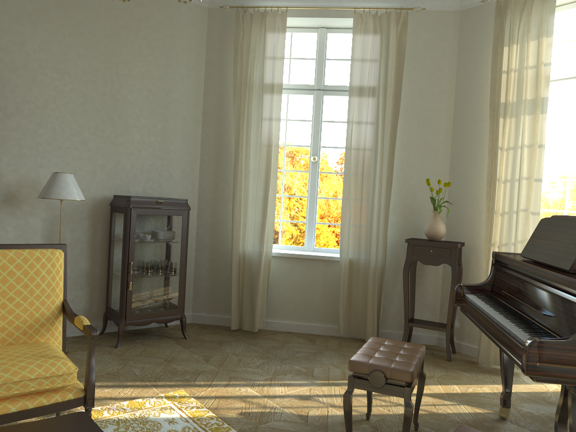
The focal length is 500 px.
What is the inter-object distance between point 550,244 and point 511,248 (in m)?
1.78

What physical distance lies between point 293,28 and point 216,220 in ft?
7.68

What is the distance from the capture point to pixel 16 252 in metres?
2.80

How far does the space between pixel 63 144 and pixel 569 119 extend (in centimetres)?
469

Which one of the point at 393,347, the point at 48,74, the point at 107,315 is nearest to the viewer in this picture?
the point at 393,347

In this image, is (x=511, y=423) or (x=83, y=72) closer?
(x=511, y=423)

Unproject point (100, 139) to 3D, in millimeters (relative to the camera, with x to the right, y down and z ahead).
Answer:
(-1831, -744, 4868)

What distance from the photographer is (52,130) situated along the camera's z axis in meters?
4.60

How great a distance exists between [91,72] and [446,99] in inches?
140

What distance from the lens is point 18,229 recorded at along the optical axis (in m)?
4.48

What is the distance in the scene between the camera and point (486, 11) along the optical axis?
4.93 meters

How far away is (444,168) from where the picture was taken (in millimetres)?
5211

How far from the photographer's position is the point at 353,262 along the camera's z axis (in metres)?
5.26

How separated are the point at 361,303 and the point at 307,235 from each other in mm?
1003

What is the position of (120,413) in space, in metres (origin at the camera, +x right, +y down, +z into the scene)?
(-1.07, 1.26, 3.19)

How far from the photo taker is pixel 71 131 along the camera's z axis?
185 inches

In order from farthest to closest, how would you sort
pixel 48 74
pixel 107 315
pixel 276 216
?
pixel 276 216 > pixel 107 315 > pixel 48 74

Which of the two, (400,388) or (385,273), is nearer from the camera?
(400,388)

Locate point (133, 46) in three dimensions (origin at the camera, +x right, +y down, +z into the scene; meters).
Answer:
(-1.56, -1.70, 5.01)

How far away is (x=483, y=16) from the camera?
16.2 ft

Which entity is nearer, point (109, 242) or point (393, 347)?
point (393, 347)

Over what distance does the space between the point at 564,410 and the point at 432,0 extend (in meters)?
4.03

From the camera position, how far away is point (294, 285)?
544 cm
